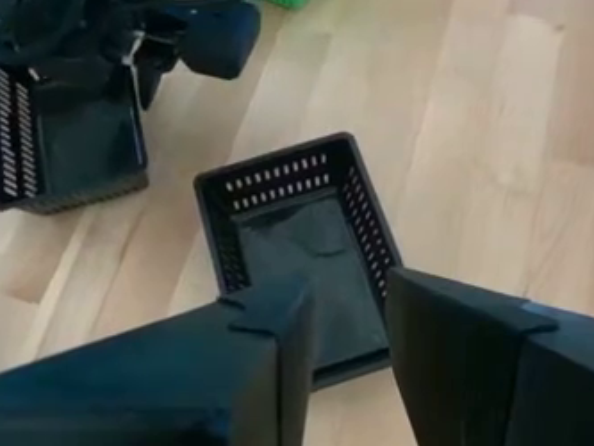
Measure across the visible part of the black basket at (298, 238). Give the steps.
Actual span ≈ 15.6 cm
Edge pixels: (270, 155), (345, 380)
Span in pixels = √((345 − 270)² + (380 − 155)²) = 237 px
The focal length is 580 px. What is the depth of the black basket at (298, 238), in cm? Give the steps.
Distance = focal length × actual span ÷ span in pixels = 580 × 15.6 ÷ 237 = 38.2 cm
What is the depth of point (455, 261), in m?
0.419
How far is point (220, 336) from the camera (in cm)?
6.2
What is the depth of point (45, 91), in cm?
48.6
